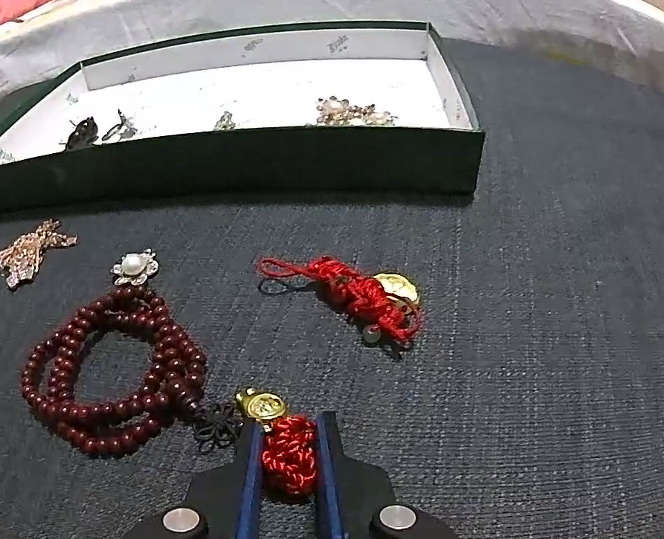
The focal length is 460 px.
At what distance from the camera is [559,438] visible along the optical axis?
0.123 m

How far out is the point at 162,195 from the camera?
0.224 meters

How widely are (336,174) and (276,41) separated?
21.5 cm

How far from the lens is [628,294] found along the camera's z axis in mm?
164

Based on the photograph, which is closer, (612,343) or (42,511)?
(42,511)

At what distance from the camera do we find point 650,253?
182 millimetres

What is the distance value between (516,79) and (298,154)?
0.856 ft

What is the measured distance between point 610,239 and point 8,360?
10.84 inches

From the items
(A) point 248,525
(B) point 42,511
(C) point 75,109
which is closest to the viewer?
(A) point 248,525

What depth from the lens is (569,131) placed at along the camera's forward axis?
0.270 m

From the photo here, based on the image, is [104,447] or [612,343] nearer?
[104,447]

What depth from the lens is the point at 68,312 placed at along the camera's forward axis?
17.1 cm

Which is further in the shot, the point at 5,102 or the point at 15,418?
the point at 5,102

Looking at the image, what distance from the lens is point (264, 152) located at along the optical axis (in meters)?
0.202

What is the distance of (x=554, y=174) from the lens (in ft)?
0.750

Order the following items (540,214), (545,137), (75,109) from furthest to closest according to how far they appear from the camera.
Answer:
(75,109) > (545,137) > (540,214)

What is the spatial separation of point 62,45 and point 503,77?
615 mm

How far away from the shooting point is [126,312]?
16.3 centimetres

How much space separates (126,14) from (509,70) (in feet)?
1.642

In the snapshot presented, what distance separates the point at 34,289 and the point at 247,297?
109mm

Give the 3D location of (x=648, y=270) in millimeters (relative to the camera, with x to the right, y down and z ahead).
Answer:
(147, -4, 174)

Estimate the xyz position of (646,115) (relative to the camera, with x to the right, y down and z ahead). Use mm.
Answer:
(279, -143, 317)

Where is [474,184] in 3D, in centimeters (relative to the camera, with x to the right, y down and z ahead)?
(6.8, -4.1, 20.7)
